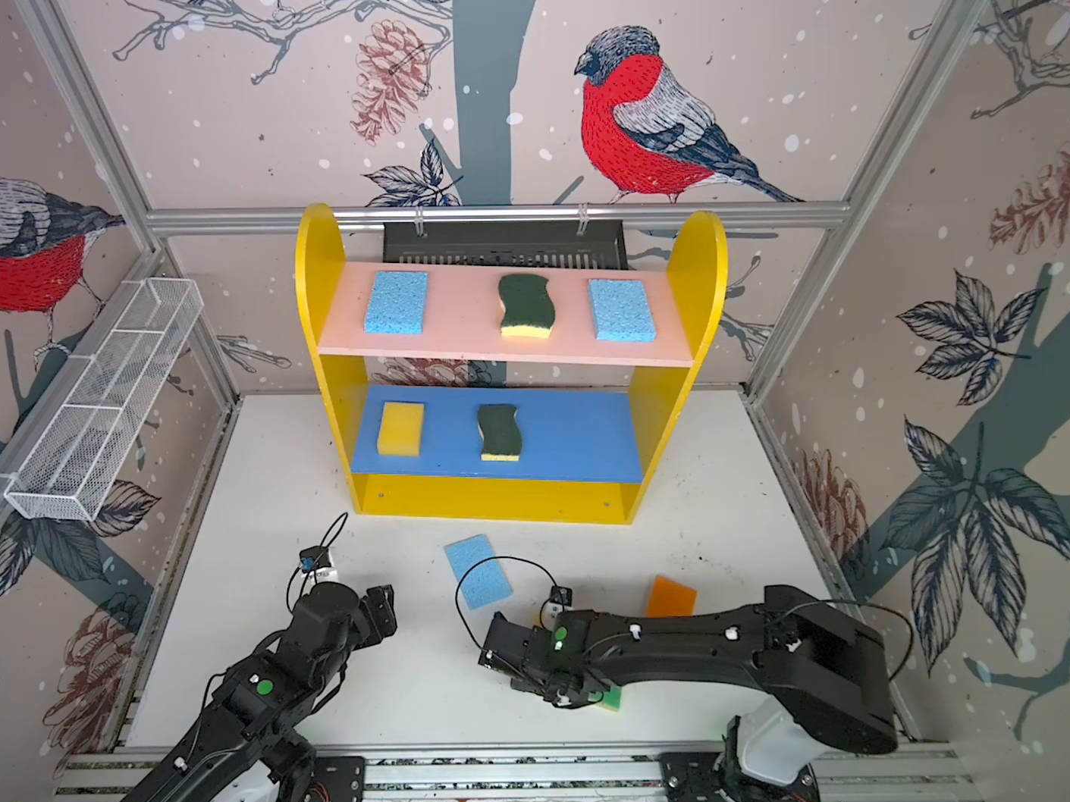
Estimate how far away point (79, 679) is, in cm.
79.6
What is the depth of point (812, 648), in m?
0.49
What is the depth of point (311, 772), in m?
0.68
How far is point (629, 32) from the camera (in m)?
0.78
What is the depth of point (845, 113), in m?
0.85
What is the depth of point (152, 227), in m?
0.94
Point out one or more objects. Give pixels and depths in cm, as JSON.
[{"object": "black perforated metal tray", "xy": [440, 242], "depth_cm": 95.8}, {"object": "white wire basket", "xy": [76, 461], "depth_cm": 72.0}, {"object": "aluminium base rail", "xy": [861, 786], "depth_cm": 75.7}, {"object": "yellow shelf unit", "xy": [459, 390], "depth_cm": 126.0}]
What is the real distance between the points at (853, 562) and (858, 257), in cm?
54.0
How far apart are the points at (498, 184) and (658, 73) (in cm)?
28.3
